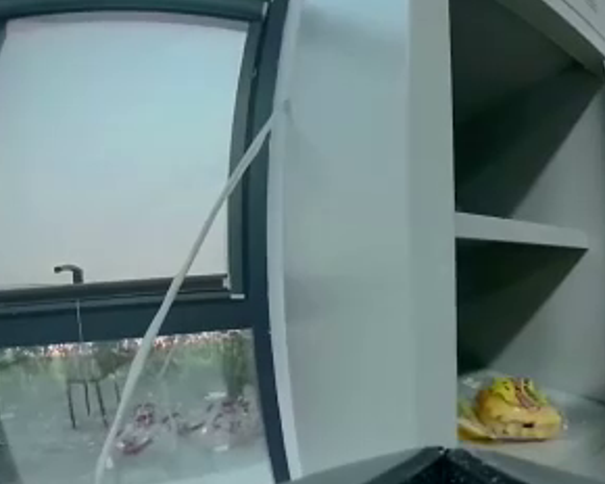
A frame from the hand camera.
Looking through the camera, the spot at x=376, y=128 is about 0.193 metres away.
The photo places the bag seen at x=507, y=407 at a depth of 0.211 metres.
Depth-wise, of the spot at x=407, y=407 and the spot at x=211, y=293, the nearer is the spot at x=407, y=407.
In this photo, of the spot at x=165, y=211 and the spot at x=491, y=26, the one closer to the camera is the spot at x=491, y=26.
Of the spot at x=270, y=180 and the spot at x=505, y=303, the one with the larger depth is the spot at x=270, y=180.
